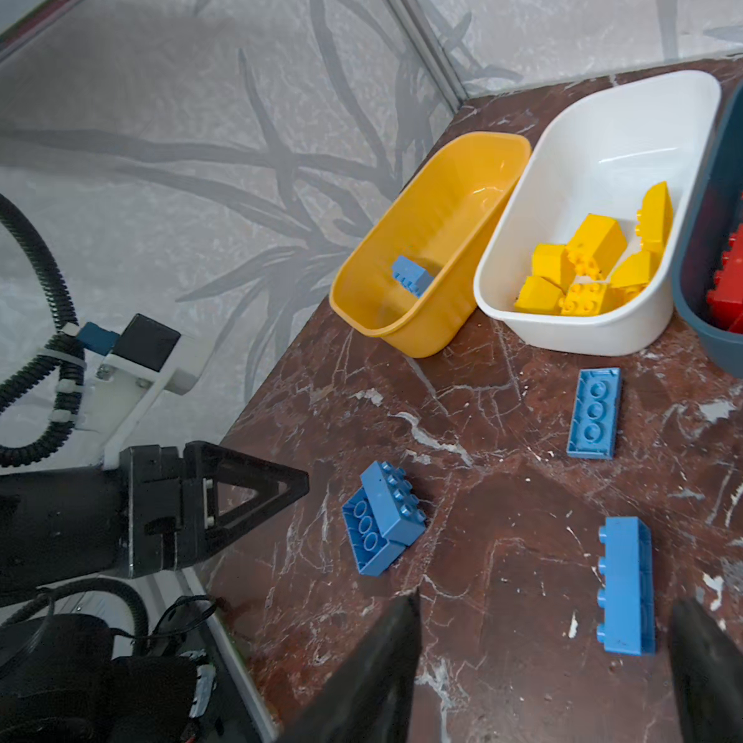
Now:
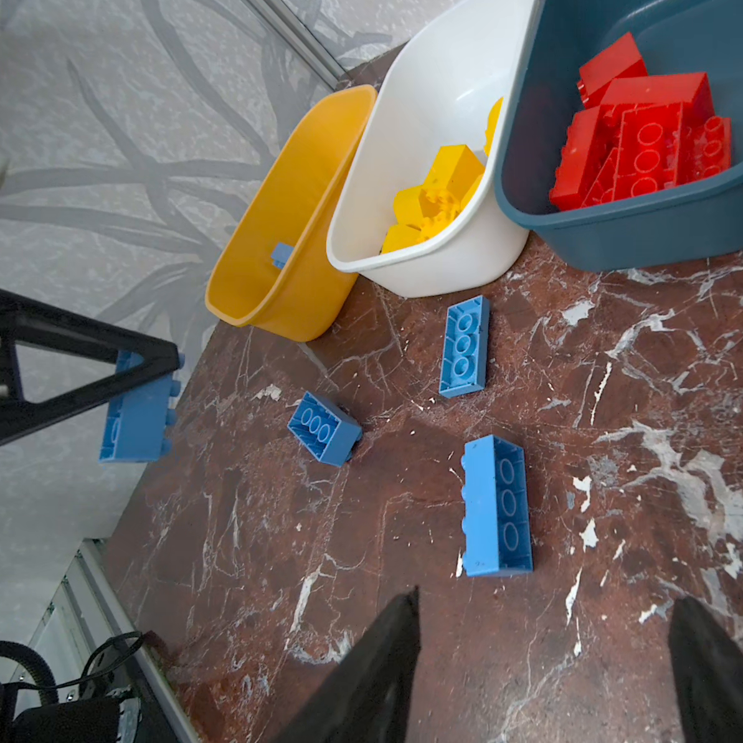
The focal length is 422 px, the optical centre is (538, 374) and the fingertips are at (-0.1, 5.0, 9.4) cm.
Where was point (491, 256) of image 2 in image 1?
[637, 337]
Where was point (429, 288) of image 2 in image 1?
[561, 346]
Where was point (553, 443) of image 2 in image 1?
[684, 533]
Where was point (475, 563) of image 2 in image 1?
[615, 641]
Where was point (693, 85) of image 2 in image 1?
out of view
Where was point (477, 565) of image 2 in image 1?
[617, 643]
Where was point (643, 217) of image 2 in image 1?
out of view
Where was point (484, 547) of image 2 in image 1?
[624, 627]
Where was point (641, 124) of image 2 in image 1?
out of view
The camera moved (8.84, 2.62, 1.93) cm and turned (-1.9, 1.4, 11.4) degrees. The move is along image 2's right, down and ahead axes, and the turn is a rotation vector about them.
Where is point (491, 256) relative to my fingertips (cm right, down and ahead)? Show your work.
Same point in image 1: (637, 337)
Lens distortion: small
Corrected for the turn = (637, 337) rotated by (1.9, -1.4, -11.4) degrees = (616, 305)
Parallax in x = 616 - 491 = 125 px
Pixels from centre = 616 - 538 = 78 px
Depth = (focal length × move right - pixels from centre × move ahead) / parallax = (422 × 8.84 - 78 × 1.93) / 125 = (3730.48 - 150.54) / 125 = 3579.94 / 125 = 28.6 cm
Right of the camera ≈ -3.1 cm
Down from the camera ≈ -7.5 cm
Offset = (right, down, depth) - fingertips = (-3.1, -7.5, 28.6) - (-0.1, 5.0, 9.4) = (-3.0, -12.5, 19.2) cm
Is that point where the fingertips would close? no
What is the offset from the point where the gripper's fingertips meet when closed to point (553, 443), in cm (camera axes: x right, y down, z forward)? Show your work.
Same point in image 1: (684, 533)
Lens distortion: small
Corrected for the turn = (684, 533) rotated by (1.9, -1.4, -11.4) degrees = (698, 486)
Parallax in x = 698 - 553 = 145 px
Pixels from centre = 698 - 538 = 160 px
Depth = (focal length × move right - pixels from centre × move ahead) / parallax = (422 × 8.84 - 160 × 1.93) / 145 = (3730.48 - 308.8) / 145 = 3421.68 / 145 = 23.6 cm
Right of the camera ≈ 0.9 cm
Down from the camera ≈ 3.6 cm
Offset = (right, down, depth) - fingertips = (0.9, 3.6, 23.6) - (-0.1, 5.0, 9.4) = (1.0, -1.4, 14.2) cm
Is that point where the fingertips would close? no
